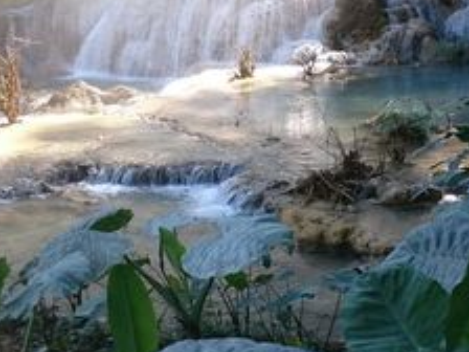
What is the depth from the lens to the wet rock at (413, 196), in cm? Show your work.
Edge pixels: (379, 195), (443, 196)
Real size across the line of sight ≈ 34.3 cm
Size in pixels = sqrt((443 - 379)^2 + (196 - 195)^2) = 64 px
Focal length ≈ 810 px
Depth = focal length * real size / size in pixels = 810 * 34.3 / 64 = 434.1 cm
